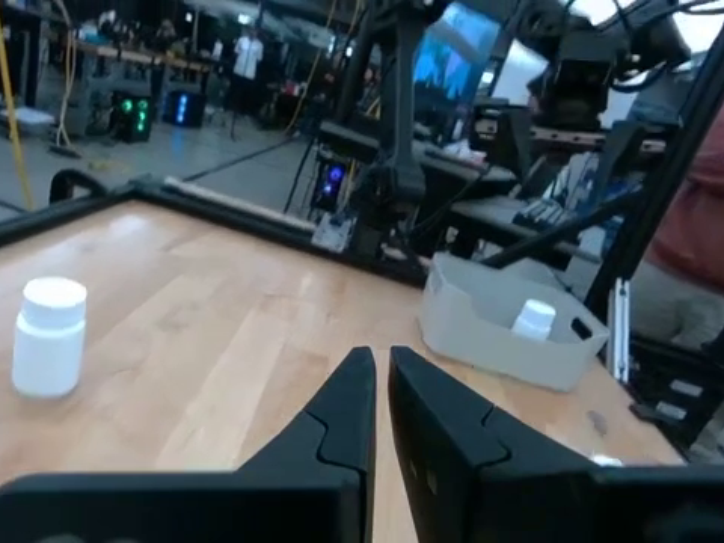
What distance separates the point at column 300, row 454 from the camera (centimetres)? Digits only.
6.0
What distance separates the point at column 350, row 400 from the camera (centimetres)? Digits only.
7.7
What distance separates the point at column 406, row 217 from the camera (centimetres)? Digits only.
74.1
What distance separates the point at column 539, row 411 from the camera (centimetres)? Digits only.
50.5
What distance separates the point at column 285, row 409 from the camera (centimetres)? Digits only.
37.8
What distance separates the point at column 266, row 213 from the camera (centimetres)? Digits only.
82.2
